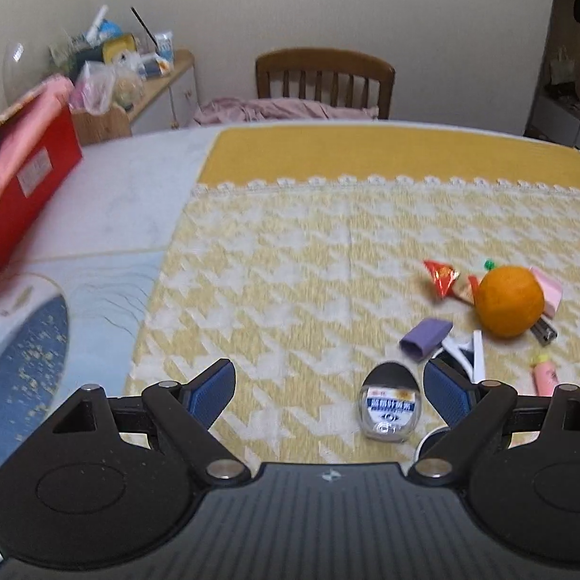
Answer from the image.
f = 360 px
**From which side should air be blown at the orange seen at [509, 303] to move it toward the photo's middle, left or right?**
Right

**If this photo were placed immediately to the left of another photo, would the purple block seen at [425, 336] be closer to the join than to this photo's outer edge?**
Yes

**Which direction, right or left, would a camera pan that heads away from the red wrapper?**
Left

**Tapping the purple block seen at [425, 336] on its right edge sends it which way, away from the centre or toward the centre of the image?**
Toward the centre

